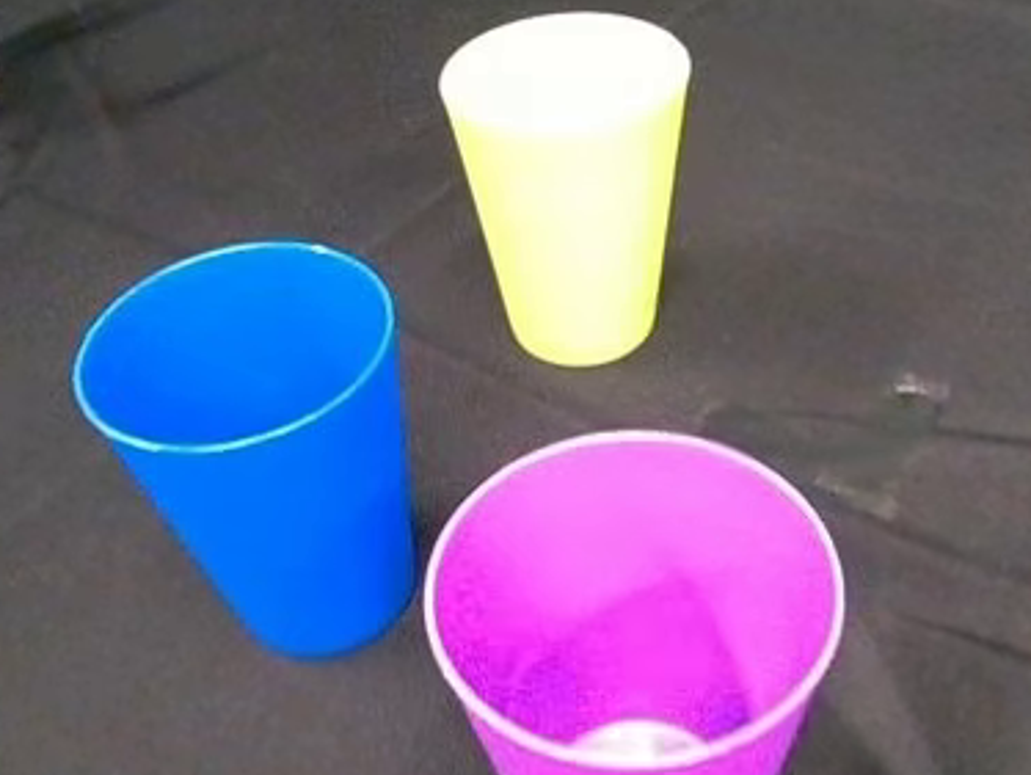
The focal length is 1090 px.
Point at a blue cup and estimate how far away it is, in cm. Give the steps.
Location: (235, 379)
Edge pixels: (226, 248), (258, 638)
Size in the image = sqrt((258 - 226)^2 + (638 - 248)^2) = 391 px
Physical size ≈ 8.9 cm
Depth = focal length * physical size / size in the image = 1090 * 8.9 / 391 = 24.8 cm
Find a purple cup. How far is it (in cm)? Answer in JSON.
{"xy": [632, 599], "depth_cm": 21.2}
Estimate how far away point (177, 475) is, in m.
0.20
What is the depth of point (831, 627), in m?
0.16
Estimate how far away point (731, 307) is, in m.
0.34
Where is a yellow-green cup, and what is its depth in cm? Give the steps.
Location: (560, 95)
Edge pixels: (526, 348), (573, 15)
Size in the image = sqrt((573 - 526)^2 + (348 - 15)^2) = 336 px
Physical size ≈ 9.3 cm
Depth = focal length * physical size / size in the image = 1090 * 9.3 / 336 = 30.2 cm
